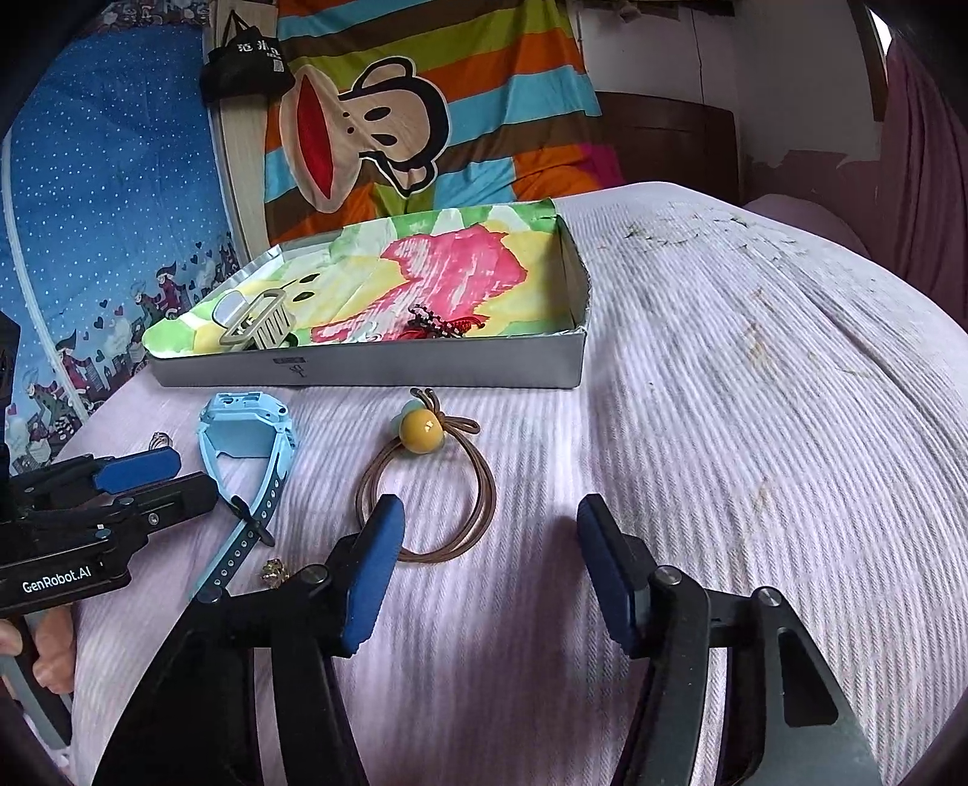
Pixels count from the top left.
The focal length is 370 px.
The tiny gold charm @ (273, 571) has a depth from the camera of 124 mm.
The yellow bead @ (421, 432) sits 144 mm from the camera.
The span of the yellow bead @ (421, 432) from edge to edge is 17 mm.
